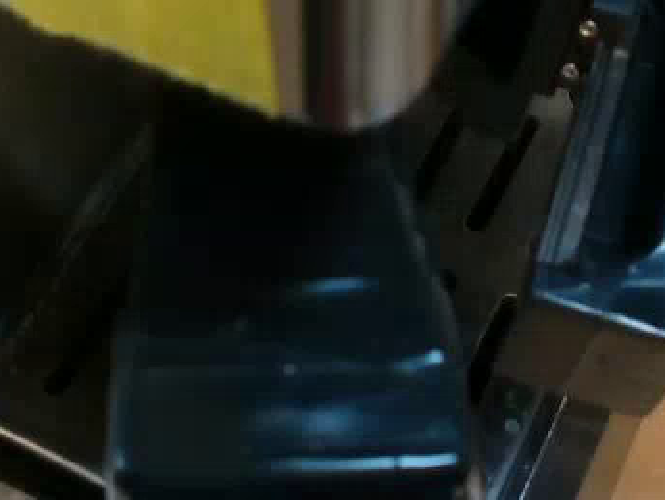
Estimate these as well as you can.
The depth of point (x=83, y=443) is 23.8 cm.
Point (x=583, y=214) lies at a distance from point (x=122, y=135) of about 15.5 cm.
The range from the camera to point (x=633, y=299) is 13.5 cm.
